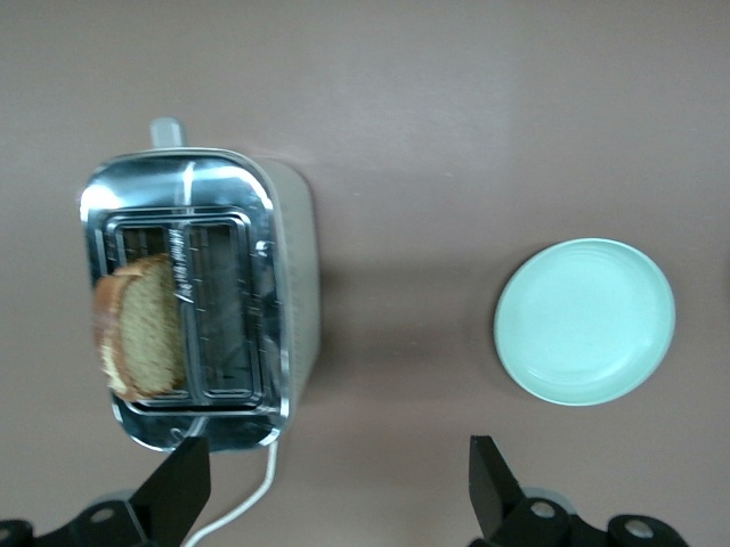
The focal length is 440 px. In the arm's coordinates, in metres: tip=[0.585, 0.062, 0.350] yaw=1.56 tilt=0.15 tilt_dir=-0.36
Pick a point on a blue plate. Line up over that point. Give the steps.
Blue plate: at (584, 321)
Where the gripper would land: (375, 262)
Gap right in the image: about 0.244 m
Gap up in the image: about -0.072 m
Image right, in the arm's axes = (cos(yaw), sin(yaw)) = (cos(1.56), sin(1.56)) = (0.011, 1.000)
Image up, in the arm's axes = (-sin(yaw), cos(yaw)) = (-1.000, 0.011)
Move = gap right * image right + gap up * image up = 0.244 * (0.011, 1.000) + (-0.072) * (-1.000, 0.011) = (0.075, 0.243) m
Target = tip + move = (0.585, 0.062) + (0.075, 0.243) = (0.660, 0.305) m
Distance to move = sqrt(0.075^2 + 0.243^2) = 0.254 m
Lined up before the move (within 0.02 m)? 0.254 >= 0.02, so no
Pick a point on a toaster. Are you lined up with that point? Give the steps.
Toaster: at (229, 215)
Where the gripper would land: (375, 262)
Gap right in the image: about -0.101 m
Gap up in the image: about 0.072 m
Image right, in the arm's axes = (cos(yaw), sin(yaw)) = (cos(1.56), sin(1.56)) = (0.011, 1.000)
Image up, in the arm's axes = (-sin(yaw), cos(yaw)) = (-1.000, 0.011)
Move = gap right * image right + gap up * image up = -0.101 * (0.011, 1.000) + 0.072 * (-1.000, 0.011) = (-0.073, -0.100) m
Target = tip + move = (0.585, 0.062) + (-0.073, -0.100) = (0.512, -0.038) m
Distance to move = sqrt((-0.073)^2 + (-0.100)^2) = 0.124 m
Lined up (within 0.02 m)? 0.124 >= 0.02, so no
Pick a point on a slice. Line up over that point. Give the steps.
Slice: at (138, 339)
Where the gripper would land: (375, 262)
Gap right in the image: about -0.169 m
Gap up in the image: about -0.015 m
Image right, in the arm's axes = (cos(yaw), sin(yaw)) = (cos(1.56), sin(1.56)) = (0.011, 1.000)
Image up, in the arm's axes = (-sin(yaw), cos(yaw)) = (-1.000, 0.011)
Move = gap right * image right + gap up * image up = -0.169 * (0.011, 1.000) + (-0.015) * (-1.000, 0.011) = (0.013, -0.169) m
Target = tip + move = (0.585, 0.062) + (0.013, -0.169) = (0.598, -0.107) m
Distance to move = sqrt(0.013^2 + (-0.169)^2) = 0.169 m
Lined up before the move (within 0.02 m)? 0.169 >= 0.02, so no
